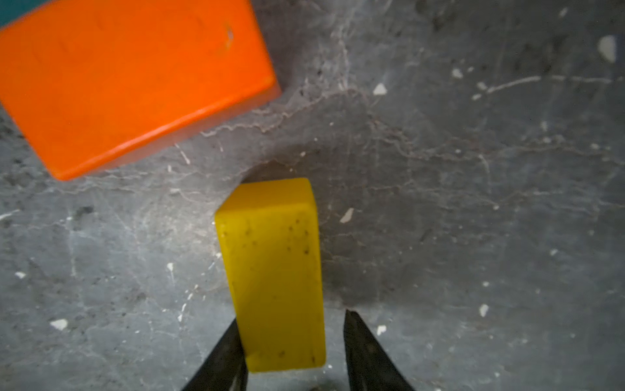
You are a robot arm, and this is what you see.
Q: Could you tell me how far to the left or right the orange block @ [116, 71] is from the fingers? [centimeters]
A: 4.0 centimeters left
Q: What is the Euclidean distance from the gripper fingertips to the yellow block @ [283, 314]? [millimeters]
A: 31 millimeters
